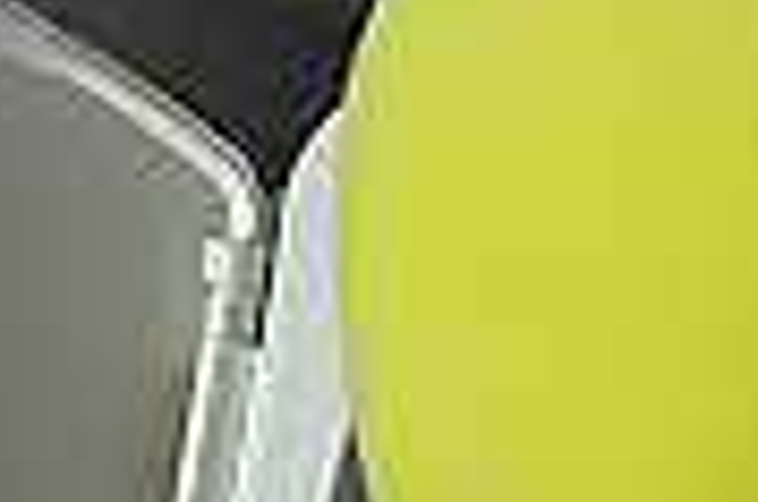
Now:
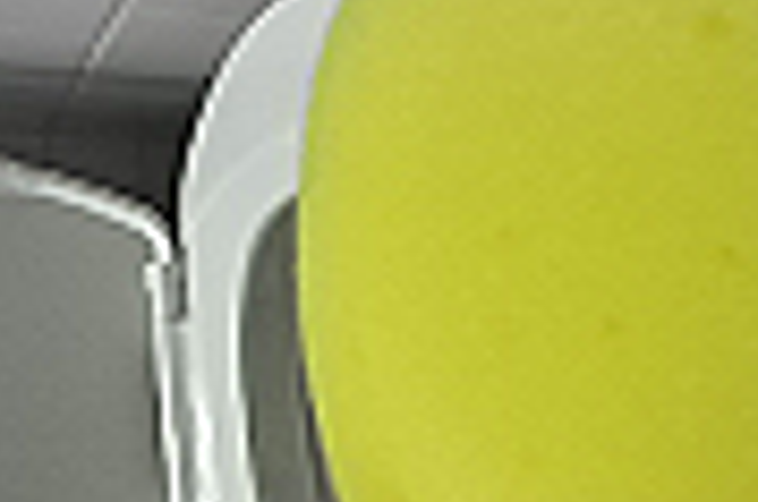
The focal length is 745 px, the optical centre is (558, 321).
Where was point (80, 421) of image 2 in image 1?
[51, 472]
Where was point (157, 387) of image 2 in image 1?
[184, 438]
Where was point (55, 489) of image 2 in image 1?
out of view
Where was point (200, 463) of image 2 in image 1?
out of view
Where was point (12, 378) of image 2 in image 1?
out of view
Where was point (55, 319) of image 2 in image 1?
[52, 303]
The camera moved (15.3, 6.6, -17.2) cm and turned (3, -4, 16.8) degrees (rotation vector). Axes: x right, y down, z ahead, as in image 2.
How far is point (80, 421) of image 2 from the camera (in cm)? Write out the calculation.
Match in image 1: (51, 472)
Lens distortion: small
Corrected for the turn = (51, 472) rotated by (-3, 4, -16.8) degrees = (184, 636)
Shift in y = 636 - 421 = 215 px
Pixels from centre = 636 - 321 = 315 px
Depth = (focal length * move down - pixels from centre * move ahead) / shift = (745 * 6.6 - 315 * (-17.2)) / 215 = (4917 - (-5418)) / 215 = 10335 / 215 = 48.1 cm
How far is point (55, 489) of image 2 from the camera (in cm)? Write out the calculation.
Match in image 1: out of view, so can't triangulate
Depth by eye: about 46.8 cm
